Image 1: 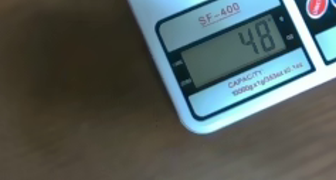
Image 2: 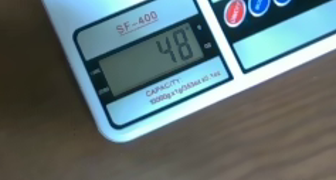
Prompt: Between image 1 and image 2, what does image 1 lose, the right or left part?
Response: right

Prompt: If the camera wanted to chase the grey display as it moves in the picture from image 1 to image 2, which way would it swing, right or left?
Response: left

